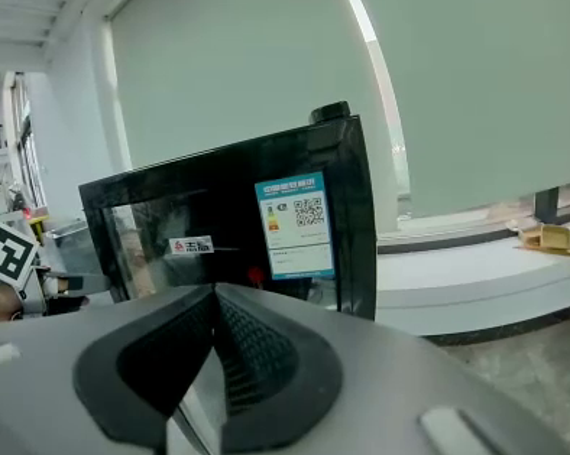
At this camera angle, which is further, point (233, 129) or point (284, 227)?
point (233, 129)

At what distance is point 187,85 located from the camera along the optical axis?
3.392 feet

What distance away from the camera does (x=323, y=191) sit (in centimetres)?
21.9

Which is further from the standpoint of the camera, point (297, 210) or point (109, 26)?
point (109, 26)

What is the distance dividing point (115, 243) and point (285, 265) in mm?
246

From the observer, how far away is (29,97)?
1.355 metres

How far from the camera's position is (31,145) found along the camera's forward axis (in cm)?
225.8

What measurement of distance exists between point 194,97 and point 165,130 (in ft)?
1.049

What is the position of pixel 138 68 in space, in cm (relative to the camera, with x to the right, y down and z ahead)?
(-99.0, -112.0, 104.3)

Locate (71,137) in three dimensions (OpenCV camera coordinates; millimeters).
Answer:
(-1936, -763, 1274)

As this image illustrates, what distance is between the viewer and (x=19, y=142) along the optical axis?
240.3 cm

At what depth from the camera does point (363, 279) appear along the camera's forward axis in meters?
0.246

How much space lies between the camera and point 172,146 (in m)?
1.216

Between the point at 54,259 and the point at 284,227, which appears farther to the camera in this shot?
the point at 54,259

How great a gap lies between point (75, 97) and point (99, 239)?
6.627 ft

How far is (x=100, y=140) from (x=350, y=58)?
1.729 meters

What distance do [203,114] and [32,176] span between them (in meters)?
5.061

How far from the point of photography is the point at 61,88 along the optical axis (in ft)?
3.613

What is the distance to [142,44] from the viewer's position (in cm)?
96.3

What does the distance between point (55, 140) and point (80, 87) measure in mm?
933

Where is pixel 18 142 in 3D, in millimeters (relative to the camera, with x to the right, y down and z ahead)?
(-6319, -1748, 2469)
